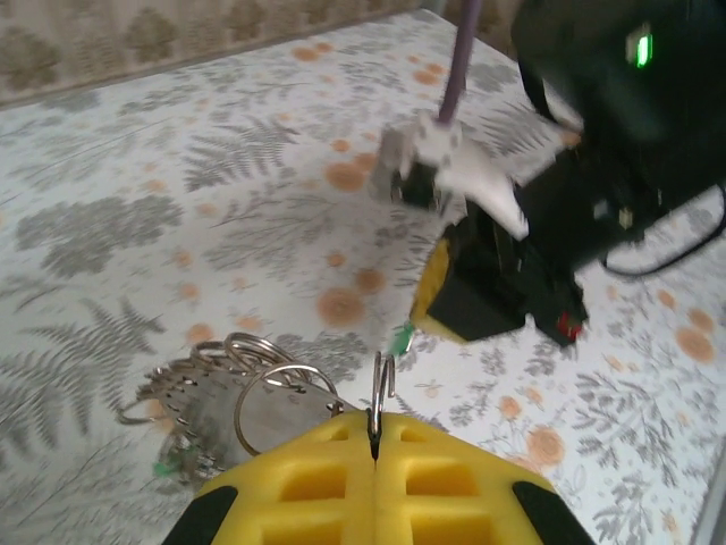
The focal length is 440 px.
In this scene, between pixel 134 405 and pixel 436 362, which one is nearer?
pixel 134 405

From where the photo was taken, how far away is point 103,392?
0.998ft

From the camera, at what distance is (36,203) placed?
389mm

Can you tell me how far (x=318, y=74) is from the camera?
2.023 feet

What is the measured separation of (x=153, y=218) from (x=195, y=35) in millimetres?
330

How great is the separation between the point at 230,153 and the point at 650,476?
1.610ft

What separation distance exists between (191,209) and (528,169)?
41.5 cm

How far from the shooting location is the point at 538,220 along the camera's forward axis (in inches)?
8.66

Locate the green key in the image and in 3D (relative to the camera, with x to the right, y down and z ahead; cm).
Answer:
(398, 337), at (2.6, 5.3, 36.7)

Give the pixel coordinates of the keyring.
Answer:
[380,386]

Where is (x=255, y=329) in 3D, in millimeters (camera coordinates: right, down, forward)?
(-90, 46, 357)

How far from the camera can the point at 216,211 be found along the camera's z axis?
1.394ft

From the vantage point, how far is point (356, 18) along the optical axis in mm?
779

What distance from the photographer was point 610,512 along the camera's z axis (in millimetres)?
322

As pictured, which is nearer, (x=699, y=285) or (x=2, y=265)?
(x=2, y=265)

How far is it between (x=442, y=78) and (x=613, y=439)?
21.65 inches

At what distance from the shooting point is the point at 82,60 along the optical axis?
0.51m

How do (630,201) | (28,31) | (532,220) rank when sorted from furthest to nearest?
(28,31) > (532,220) > (630,201)

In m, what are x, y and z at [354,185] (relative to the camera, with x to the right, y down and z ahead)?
(-0.014, -0.096, 0.488)
